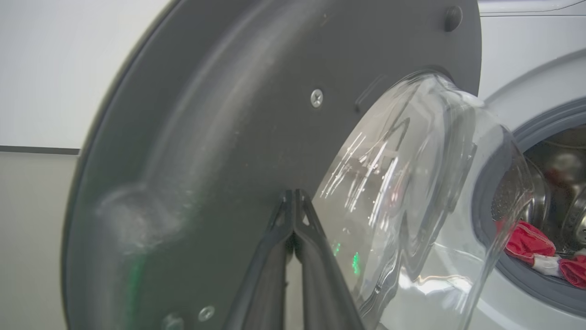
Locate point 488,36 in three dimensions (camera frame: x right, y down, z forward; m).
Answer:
(0.269, -0.169, 0.290)

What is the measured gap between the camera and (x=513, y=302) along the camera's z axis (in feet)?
1.171

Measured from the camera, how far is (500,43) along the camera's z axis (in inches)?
11.11

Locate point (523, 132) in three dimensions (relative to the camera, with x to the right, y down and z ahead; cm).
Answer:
(33.2, -4.0, 30.4)

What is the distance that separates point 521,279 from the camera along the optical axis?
0.347 metres

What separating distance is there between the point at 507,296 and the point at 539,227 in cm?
13.4

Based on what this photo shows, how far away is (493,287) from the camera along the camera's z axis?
0.375m

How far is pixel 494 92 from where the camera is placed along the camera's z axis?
30.2cm

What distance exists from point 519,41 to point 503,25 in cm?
2.9

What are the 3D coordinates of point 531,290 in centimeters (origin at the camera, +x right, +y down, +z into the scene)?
(39.1, 21.1, 33.8)

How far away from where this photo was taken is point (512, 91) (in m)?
0.296

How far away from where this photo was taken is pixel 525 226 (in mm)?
376

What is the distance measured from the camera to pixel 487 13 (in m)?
0.287

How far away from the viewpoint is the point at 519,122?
11.92 inches

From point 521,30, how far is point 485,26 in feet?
0.136
